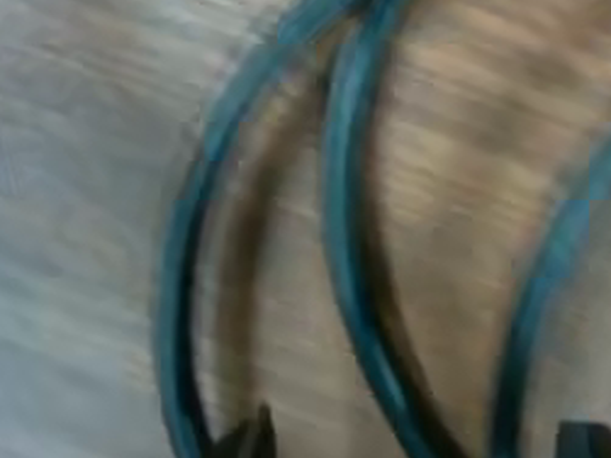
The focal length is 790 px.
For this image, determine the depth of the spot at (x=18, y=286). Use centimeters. Depth: 12.4 cm.
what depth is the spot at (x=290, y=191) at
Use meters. Estimated at 0.114 m.
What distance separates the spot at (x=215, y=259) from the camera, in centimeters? 11.8 cm.
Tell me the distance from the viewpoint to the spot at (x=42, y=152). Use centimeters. It's about 12.0 cm away.
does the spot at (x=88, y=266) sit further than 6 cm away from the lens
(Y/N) Y.
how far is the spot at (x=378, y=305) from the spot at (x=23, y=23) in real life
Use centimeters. Around 6.4 cm.
